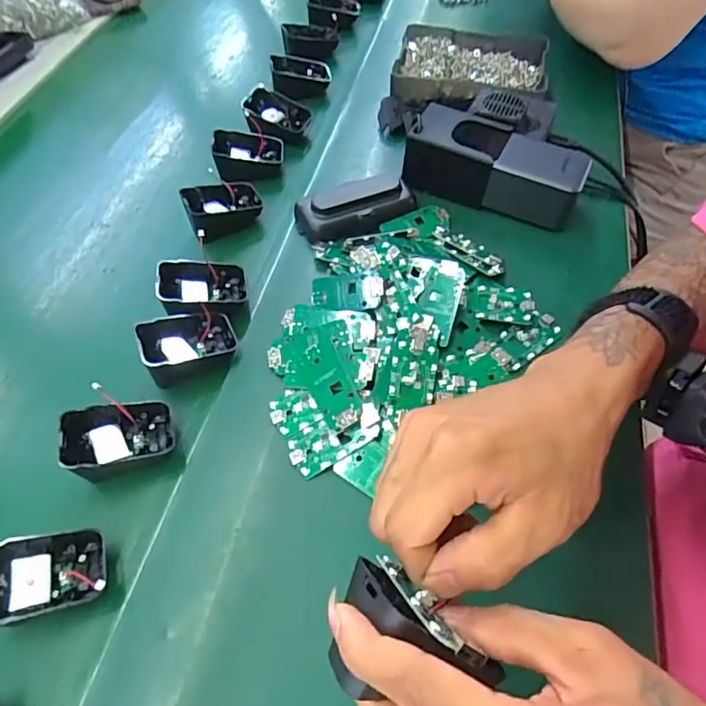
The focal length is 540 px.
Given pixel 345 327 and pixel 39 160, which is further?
pixel 39 160

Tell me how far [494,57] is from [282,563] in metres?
0.573

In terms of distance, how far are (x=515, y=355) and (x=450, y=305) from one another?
0.063m

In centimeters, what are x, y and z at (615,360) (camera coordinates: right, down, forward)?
(12.6, 0.3, 26.0)

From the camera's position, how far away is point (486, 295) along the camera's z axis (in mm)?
434

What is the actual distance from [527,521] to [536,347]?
223 mm

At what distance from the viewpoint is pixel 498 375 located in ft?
1.270

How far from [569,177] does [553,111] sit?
0.125 metres

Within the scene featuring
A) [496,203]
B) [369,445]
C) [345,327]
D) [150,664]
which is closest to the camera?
[150,664]

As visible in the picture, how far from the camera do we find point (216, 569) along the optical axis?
0.329 metres

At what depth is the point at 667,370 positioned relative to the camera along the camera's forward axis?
0.299 metres

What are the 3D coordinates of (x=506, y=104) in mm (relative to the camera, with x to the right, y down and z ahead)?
(146, -236, 509)

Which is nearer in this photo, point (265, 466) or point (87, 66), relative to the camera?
point (265, 466)

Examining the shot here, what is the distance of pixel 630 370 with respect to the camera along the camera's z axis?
0.839 feet

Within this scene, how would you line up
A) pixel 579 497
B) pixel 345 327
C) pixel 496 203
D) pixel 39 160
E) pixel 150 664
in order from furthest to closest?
pixel 39 160
pixel 496 203
pixel 345 327
pixel 150 664
pixel 579 497

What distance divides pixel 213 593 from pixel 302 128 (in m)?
0.463

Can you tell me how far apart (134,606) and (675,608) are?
35.2cm

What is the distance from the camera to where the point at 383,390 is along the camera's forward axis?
14.83 inches

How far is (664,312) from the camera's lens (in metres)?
0.294

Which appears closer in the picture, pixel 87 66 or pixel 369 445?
pixel 369 445

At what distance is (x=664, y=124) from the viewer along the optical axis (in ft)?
2.177

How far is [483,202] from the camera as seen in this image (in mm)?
493

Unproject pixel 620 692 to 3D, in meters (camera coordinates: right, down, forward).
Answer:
(0.088, 0.112, 0.182)
